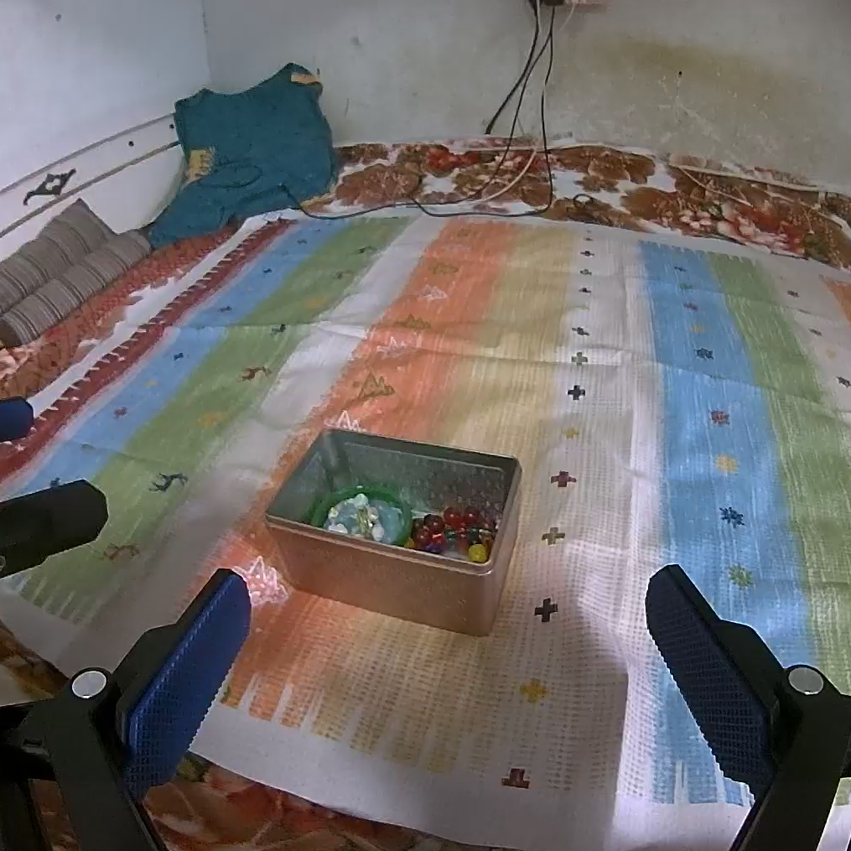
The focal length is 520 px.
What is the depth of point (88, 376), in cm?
52.6
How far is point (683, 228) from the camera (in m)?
0.81
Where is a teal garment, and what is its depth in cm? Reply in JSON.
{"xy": [255, 145], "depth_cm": 97.6}
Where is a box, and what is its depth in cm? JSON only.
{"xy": [408, 584], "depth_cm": 28.1}
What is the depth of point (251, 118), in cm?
101.0
